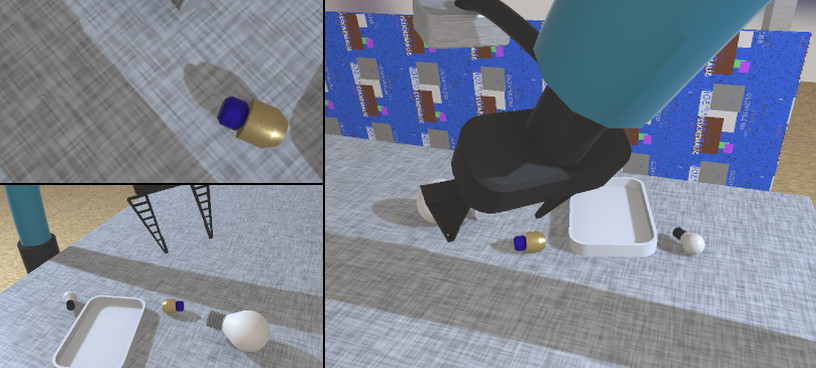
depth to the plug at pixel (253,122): 230 mm.
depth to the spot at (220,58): 262 mm.
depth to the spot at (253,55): 264 mm.
